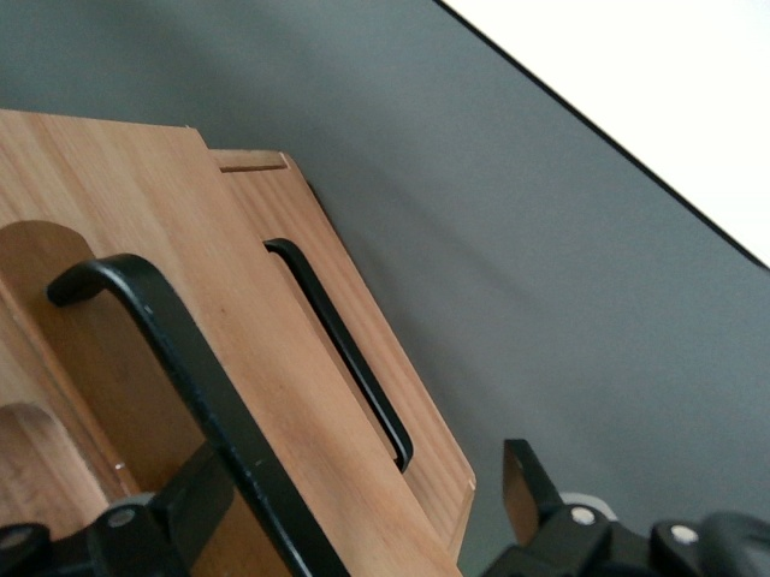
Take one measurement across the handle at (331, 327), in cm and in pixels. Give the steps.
True size ≈ 15.9 cm
Edges: (277, 238), (410, 459)
Apparent size = √((410 - 277)² + (459 - 238)²) = 258 px
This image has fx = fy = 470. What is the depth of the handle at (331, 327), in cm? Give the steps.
Depth = focal length × true size / apparent size = 470 × 15.9 / 258 = 29.0 cm
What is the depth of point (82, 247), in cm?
14.4
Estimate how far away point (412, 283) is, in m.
0.40
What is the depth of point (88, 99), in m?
0.46
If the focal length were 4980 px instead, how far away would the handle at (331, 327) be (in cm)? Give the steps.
Depth = focal length × true size / apparent size = 4980 × 15.9 / 258 = 306.9 cm
